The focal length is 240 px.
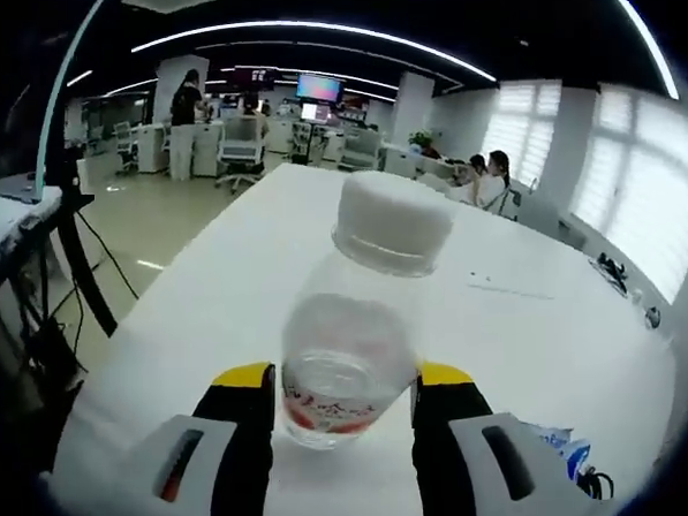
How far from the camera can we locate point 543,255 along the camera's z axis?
64.2 centimetres

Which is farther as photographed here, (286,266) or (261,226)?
(261,226)

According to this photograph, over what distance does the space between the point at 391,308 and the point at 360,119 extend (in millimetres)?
6651

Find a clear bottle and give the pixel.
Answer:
[350, 353]

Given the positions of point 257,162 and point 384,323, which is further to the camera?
point 257,162

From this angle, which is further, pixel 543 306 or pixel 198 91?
pixel 198 91

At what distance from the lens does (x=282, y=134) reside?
398.3cm

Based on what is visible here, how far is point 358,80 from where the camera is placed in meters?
5.037

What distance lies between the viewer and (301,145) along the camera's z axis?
3.759m

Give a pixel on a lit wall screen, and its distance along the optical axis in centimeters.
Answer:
[319,88], 254.9 centimeters

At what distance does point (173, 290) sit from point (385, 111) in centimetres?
668.1

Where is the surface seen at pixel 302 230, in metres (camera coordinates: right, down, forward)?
(-0.070, -0.046, 0.408)

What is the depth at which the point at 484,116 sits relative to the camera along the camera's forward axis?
3698 millimetres

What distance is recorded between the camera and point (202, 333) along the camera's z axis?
0.645 ft

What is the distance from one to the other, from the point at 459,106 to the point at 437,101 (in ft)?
5.054

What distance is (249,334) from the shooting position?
0.213 meters

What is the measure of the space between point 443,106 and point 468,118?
1.595 m

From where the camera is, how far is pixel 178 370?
15.7 centimetres

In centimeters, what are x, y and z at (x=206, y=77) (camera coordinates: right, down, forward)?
(-274.2, -362.0, 330.0)
